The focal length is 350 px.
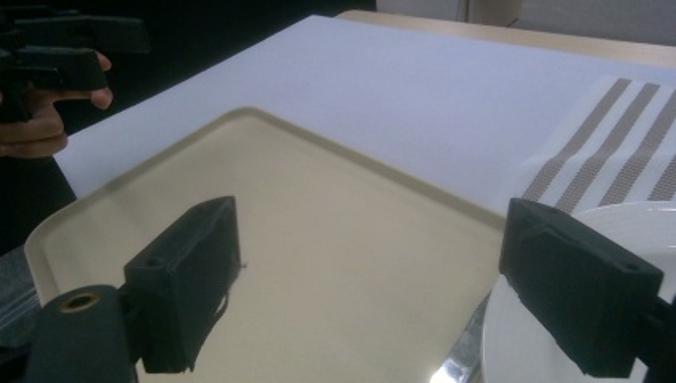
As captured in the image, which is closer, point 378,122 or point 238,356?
point 238,356

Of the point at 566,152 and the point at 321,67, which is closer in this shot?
the point at 566,152

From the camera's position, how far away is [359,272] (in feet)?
0.799

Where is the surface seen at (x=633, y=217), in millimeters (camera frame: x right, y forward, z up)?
(171, 199, -15)

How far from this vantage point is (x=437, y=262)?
0.237m

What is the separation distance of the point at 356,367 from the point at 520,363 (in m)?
0.087

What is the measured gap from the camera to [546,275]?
0.079 m

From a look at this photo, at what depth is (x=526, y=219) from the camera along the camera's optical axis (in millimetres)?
86

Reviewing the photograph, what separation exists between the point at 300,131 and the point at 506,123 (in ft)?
0.679

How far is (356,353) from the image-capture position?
205mm

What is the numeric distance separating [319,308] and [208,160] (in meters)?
0.225

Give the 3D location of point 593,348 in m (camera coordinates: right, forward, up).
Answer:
(0.050, 0.067, -0.031)

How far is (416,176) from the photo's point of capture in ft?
1.005

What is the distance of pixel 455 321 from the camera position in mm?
207

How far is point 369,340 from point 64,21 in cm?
30.8

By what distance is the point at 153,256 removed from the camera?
67 mm

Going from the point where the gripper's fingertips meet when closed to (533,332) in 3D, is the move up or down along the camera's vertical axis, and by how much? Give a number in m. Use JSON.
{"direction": "down", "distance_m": 0.063}

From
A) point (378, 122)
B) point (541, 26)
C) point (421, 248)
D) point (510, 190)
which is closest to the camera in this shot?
point (421, 248)

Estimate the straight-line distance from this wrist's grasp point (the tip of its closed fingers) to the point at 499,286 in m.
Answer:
0.113

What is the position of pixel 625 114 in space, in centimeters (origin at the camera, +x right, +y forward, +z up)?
(26.3, 31.3, 7.0)

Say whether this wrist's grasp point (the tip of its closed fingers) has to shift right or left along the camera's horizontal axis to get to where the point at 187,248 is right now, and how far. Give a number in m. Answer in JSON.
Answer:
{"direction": "left", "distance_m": 0.039}

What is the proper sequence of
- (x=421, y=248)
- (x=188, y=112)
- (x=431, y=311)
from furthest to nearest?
(x=188, y=112) → (x=421, y=248) → (x=431, y=311)

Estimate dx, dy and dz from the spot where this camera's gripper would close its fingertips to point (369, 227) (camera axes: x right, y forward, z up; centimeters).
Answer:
(1.6, 15.8, -2.2)

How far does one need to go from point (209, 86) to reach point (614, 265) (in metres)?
0.543

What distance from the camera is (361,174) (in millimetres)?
316

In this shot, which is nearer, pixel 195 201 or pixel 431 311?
pixel 431 311

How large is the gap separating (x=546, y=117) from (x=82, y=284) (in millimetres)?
436
